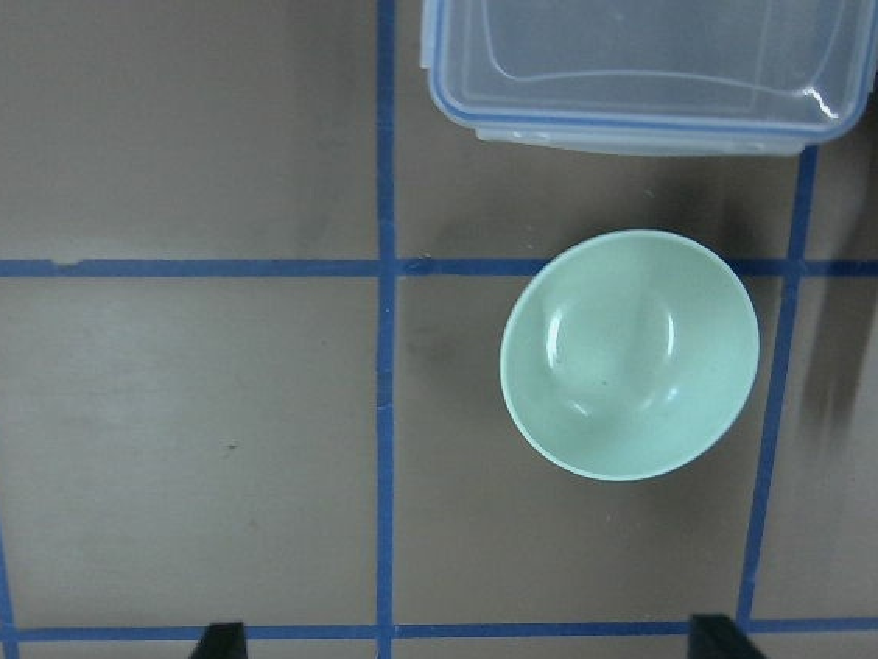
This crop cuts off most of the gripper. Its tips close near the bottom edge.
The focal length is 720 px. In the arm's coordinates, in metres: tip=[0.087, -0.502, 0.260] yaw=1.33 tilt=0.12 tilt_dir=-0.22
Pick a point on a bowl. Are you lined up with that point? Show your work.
Bowl: at (629, 351)
Going straight down, the gripper lands at: (429, 372)
Gap right in the image ~ 0.119 m
Gap up in the image ~ 0.012 m
Image right, in the arm's axes = (cos(yaw), sin(yaw)) = (cos(1.33), sin(1.33)) = (0.238, 0.971)
Image up, in the arm's axes = (-sin(yaw), cos(yaw)) = (-0.971, 0.238)
Move = gap right * image right + gap up * image up = 0.119 * (0.238, 0.971) + 0.012 * (-0.971, 0.238) = (0.017, 0.118) m
New position = tip + move = (0.087, -0.502) + (0.017, 0.118) = (0.104, -0.384) m
Distance to move = sqrt(0.017**2 + 0.118**2) = 0.119 m
Lined up (within 0.02 m)? 0.119 >= 0.02, so no
